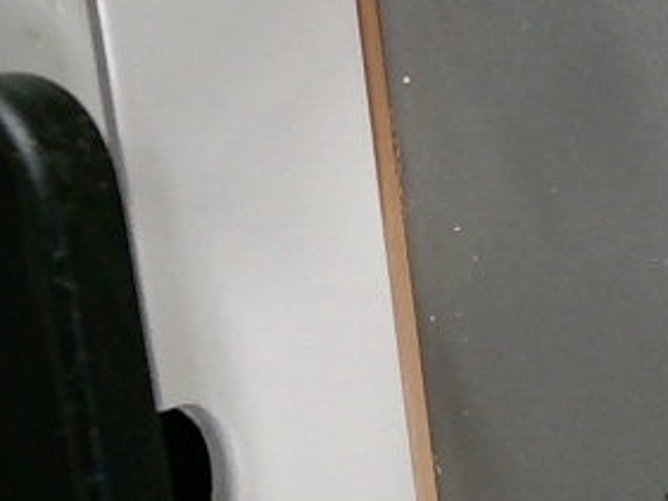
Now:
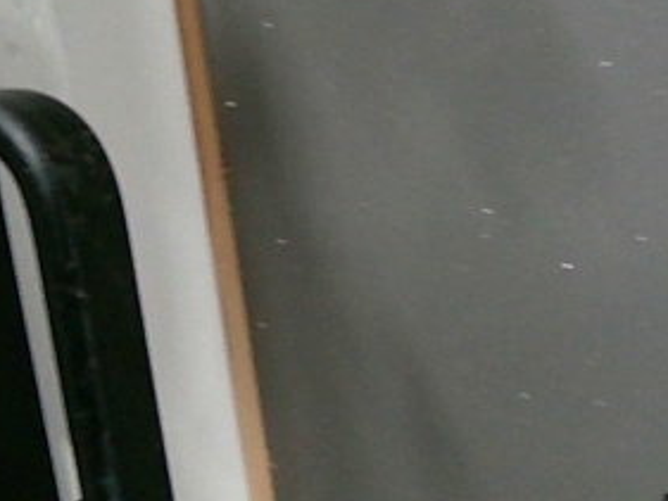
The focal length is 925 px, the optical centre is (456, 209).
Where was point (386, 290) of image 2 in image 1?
[571, 286]
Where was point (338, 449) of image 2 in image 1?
[509, 455]
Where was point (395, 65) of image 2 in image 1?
[592, 39]
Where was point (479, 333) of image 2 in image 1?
out of view
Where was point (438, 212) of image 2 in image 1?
[634, 202]
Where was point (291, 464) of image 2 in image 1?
[456, 467]
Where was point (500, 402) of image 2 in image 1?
out of view
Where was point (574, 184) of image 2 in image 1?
out of view
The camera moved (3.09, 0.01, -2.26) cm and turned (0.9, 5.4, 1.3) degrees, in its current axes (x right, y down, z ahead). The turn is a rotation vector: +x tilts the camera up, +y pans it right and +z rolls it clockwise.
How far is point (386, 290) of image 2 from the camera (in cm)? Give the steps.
In image 1: (571, 286)
Lens distortion: small
With the camera's turn undone = (571, 286) rotated by (-0.9, -5.4, -1.3) degrees = (485, 298)
Disparity in x = 485 - 386 = 99 px
Pixels from centre = 485 - 456 = 29 px
Depth = (focal length * move right - pixels from centre * move ahead) / disparity = (925 * 3.09 - 29 * (-2.26)) / 99 = (2858.25 - (-65.54)) / 99 = 2923.79 / 99 = 29.5 cm
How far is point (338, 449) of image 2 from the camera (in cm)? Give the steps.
In image 1: (509, 455)
Lens distortion: small
With the camera's turn undone = (509, 455) rotated by (-0.9, -5.4, -1.3) degrees = (428, 470)
Disparity in x = 428 - 338 = 90 px
Pixels from centre = 428 - 456 = -28 px
Depth = (focal length * move right - pixels from centre * move ahead) / disparity = (925 * 3.09 - (-28) * (-2.26)) / 90 = (2858.25 - 63.28) / 90 = 2794.97 / 90 = 31.1 cm
